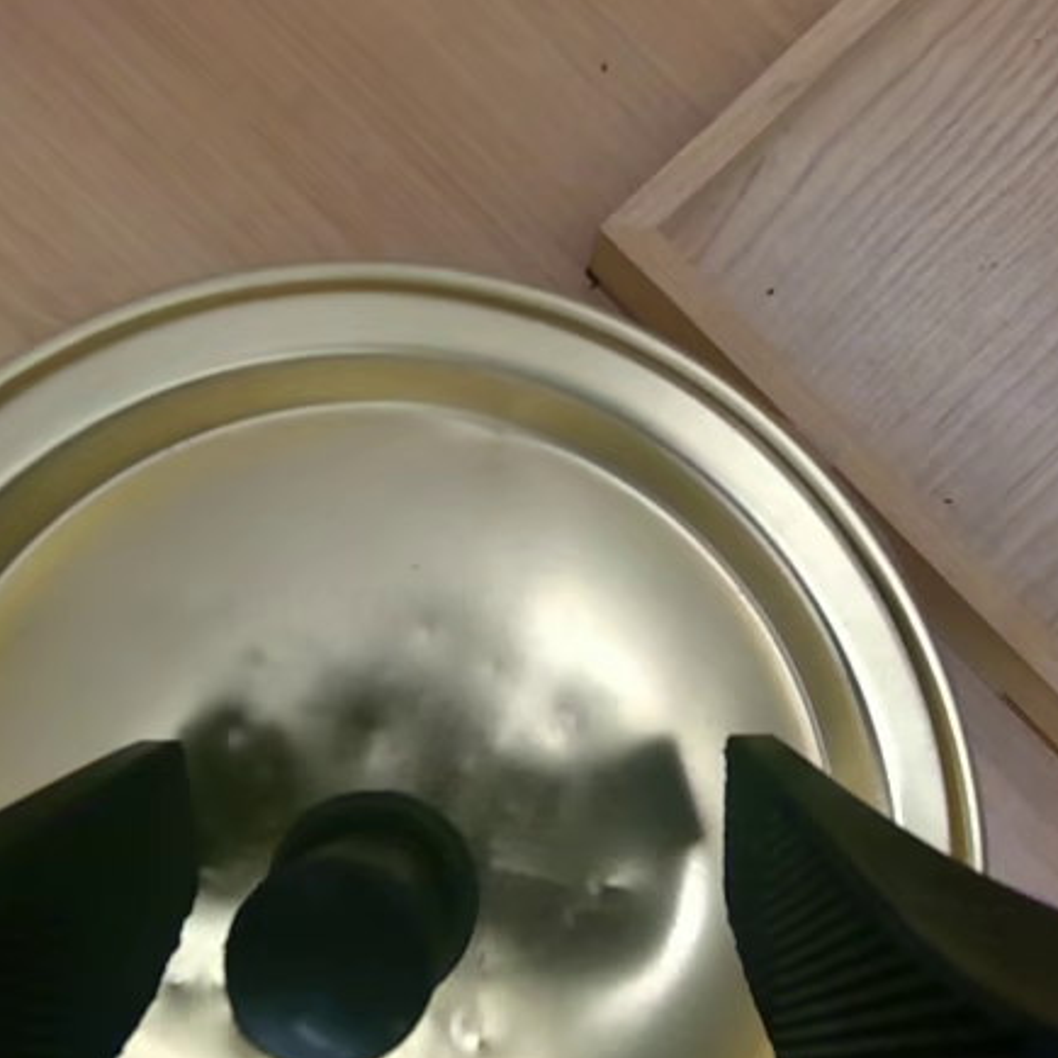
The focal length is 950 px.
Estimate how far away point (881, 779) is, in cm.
13.5
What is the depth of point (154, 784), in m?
0.12
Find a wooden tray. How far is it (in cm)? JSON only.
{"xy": [995, 234], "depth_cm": 20.4}
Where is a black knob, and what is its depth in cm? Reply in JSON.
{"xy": [341, 944], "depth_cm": 10.1}
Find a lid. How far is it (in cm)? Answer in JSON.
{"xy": [429, 533], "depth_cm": 13.9}
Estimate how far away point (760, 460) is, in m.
0.13
